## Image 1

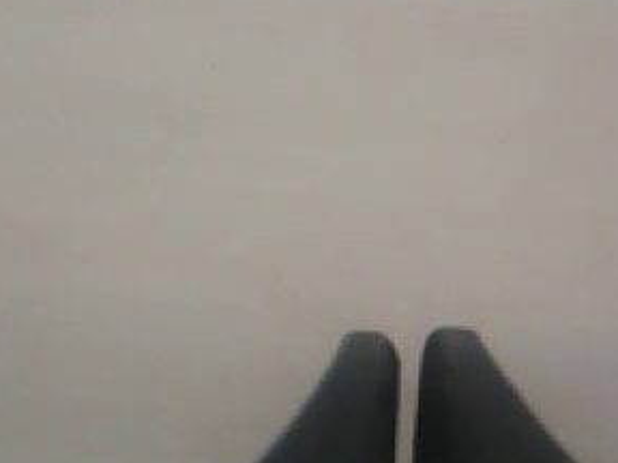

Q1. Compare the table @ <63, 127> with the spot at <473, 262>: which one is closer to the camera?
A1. The spot at <473, 262>.

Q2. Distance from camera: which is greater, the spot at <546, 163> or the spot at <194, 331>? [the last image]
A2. The spot at <546, 163>.

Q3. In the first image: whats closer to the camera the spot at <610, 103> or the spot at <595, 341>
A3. The spot at <595, 341>.

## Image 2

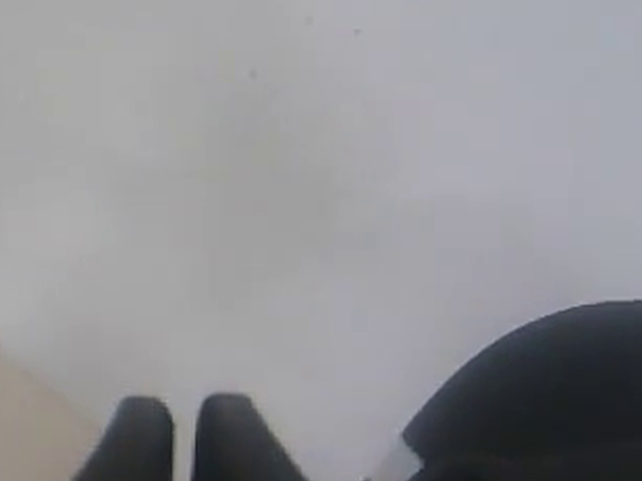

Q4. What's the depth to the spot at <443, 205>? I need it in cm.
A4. 65.0 cm.

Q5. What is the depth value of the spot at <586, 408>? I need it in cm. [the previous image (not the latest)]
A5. 38.3 cm.

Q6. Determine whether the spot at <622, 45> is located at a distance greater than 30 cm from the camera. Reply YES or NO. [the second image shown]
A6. YES.

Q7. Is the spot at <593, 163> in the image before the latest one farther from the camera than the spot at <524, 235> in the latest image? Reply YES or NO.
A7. NO.

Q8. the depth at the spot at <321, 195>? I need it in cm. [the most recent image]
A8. 64.5 cm.

